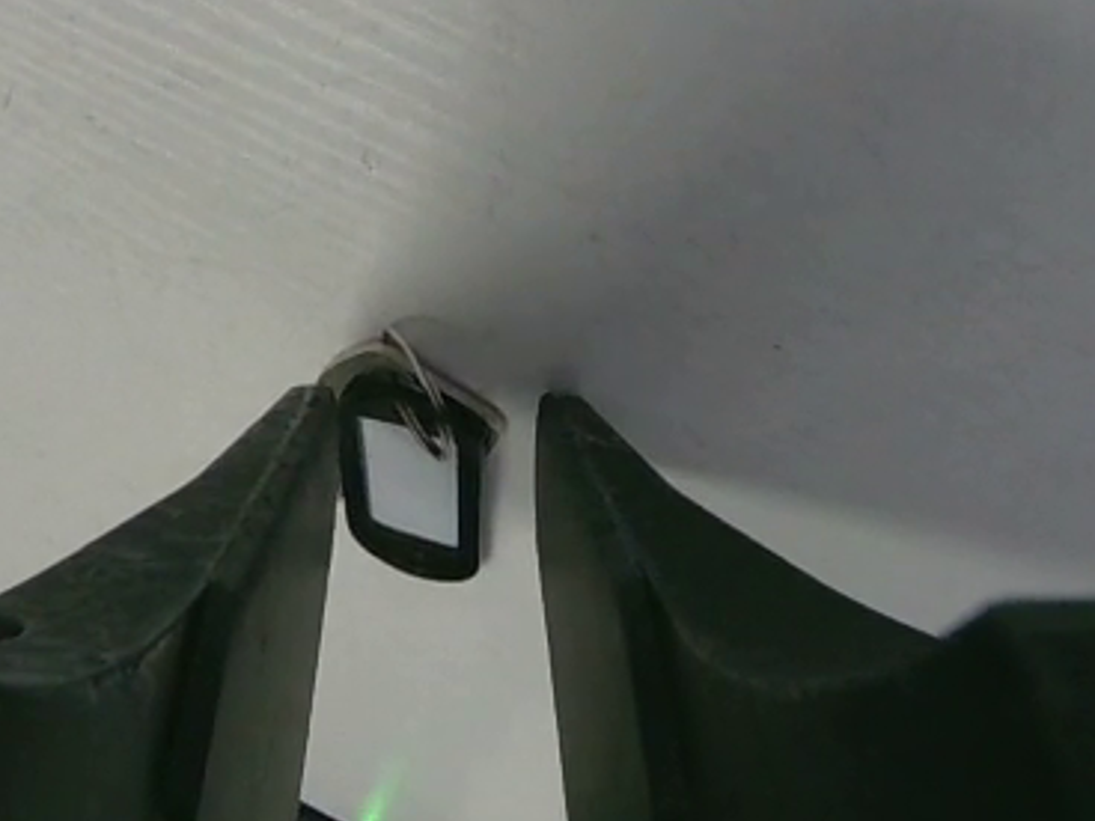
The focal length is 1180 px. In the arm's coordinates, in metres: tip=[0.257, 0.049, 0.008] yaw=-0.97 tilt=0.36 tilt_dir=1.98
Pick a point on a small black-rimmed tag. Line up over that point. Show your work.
Small black-rimmed tag: at (412, 486)
Spot straight below the gripper: (441, 398)
Error right in the picture ~ -0.006 m
Error up in the picture ~ -0.024 m
Picture right, in the arm's axes = (cos(yaw), sin(yaw)) = (cos(-0.97), sin(-0.97)) = (0.565, -0.825)
Picture up, in the arm's axes = (-sin(yaw), cos(yaw)) = (0.825, 0.565)
Move = error right * picture right + error up * picture up = -0.006 * (0.565, -0.825) + (-0.024) * (0.825, 0.565) = (-0.023, -0.009) m
Goal = tip + move = (0.257, 0.049) + (-0.023, -0.009) = (0.234, 0.040) m
Length of the move = sqrt((-0.023)**2 + (-0.009)**2) = 0.025 m
Already lined up (within 0.02 m)? 0.025 >= 0.02, so no
